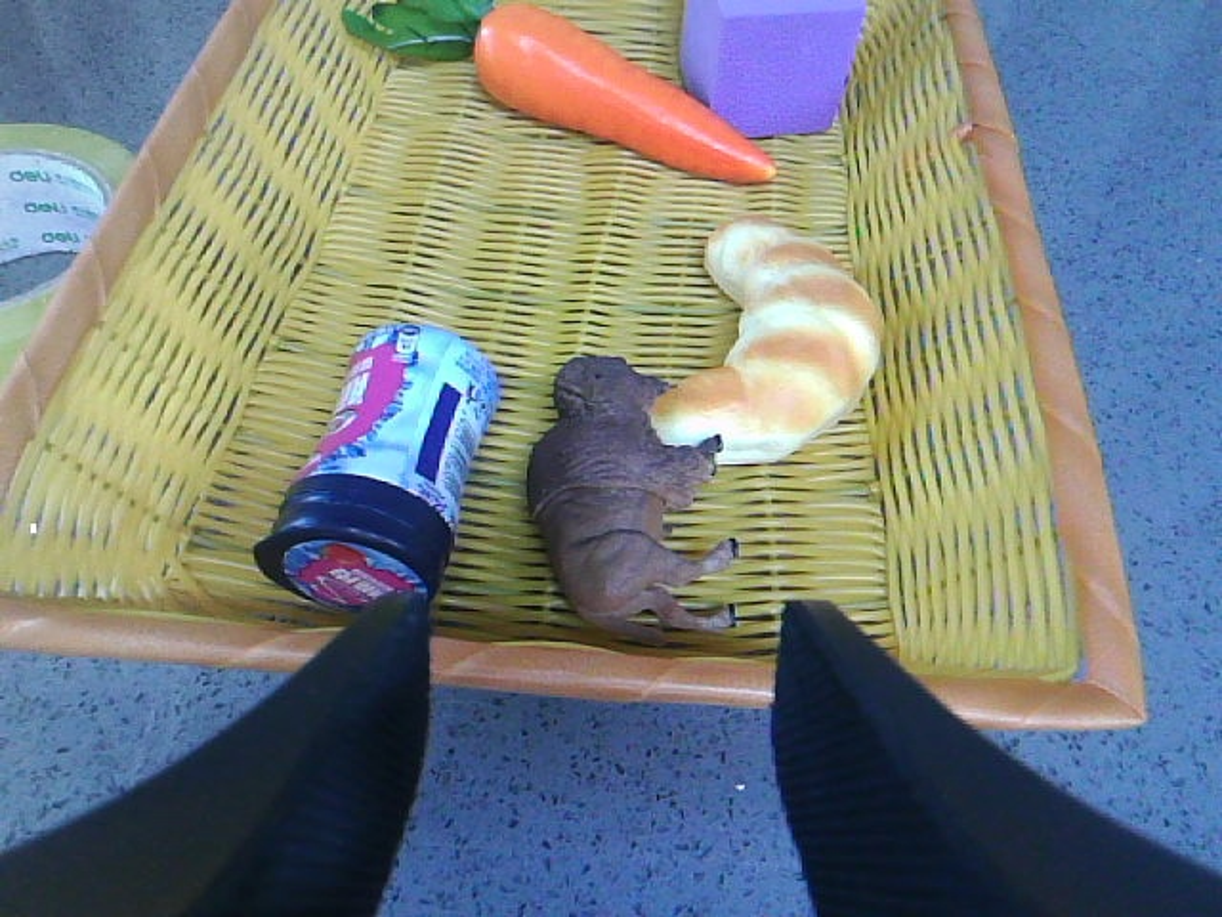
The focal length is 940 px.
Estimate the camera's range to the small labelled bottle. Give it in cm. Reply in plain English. The camera sees the small labelled bottle at a depth of 25.1 cm.
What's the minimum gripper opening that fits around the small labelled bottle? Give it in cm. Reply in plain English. The breadth of the small labelled bottle is about 4.2 cm.
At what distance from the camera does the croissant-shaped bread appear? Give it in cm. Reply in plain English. The depth of the croissant-shaped bread is 30.6 cm.
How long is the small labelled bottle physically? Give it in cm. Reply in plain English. The length of the small labelled bottle is about 8.8 cm.
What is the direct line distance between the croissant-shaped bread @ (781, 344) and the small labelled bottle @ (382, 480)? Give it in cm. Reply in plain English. The real-world distance between the croissant-shaped bread and the small labelled bottle is approximately 13.6 cm.
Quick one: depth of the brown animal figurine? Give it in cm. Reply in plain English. The z-distance from the camera to the brown animal figurine is 27.9 cm.
